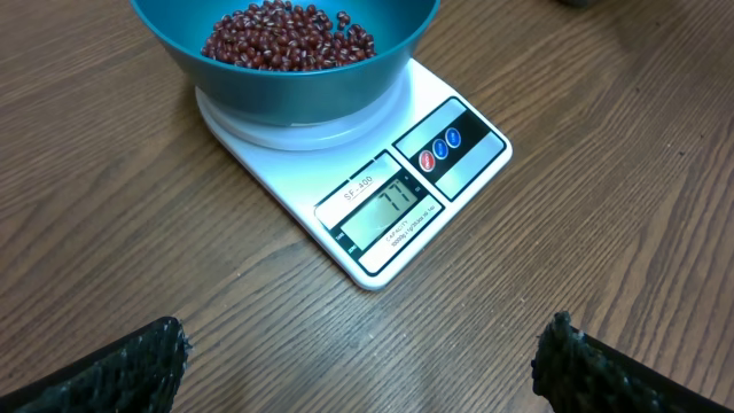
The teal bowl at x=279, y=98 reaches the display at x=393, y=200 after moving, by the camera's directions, 2 inches right, 2 inches down and 2 inches forward.
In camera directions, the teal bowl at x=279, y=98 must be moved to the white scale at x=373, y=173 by 2 inches right, 1 inch down and 2 inches forward.
